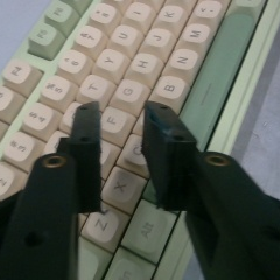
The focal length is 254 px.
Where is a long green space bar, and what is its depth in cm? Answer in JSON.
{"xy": [216, 76], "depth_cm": 13.0}
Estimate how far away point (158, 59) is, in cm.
14.0
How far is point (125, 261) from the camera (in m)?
0.105
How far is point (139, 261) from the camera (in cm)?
10.5
